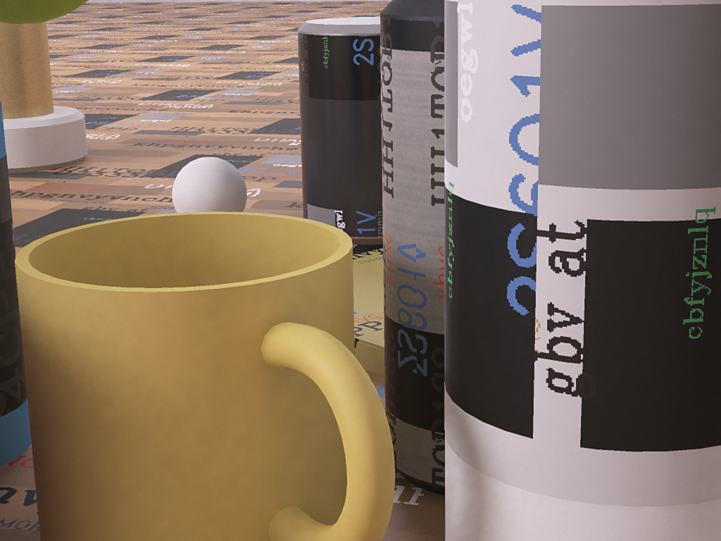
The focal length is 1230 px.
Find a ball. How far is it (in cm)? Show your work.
Pixel: (209, 187)
Edges: (173, 185), (245, 184)
Size in pixels = sqrt((245 - 173)**2 + (185 - 184)**2) = 72 px
Actual size ~ 3.8 cm
Distance = focal length * actual size / size in pixels = 1230 * 3.8 / 72 = 64.9 cm
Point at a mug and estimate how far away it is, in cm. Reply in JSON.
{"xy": [201, 382], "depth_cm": 26.5}
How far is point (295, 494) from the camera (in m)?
0.28
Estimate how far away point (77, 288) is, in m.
0.26
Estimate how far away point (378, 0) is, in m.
3.32
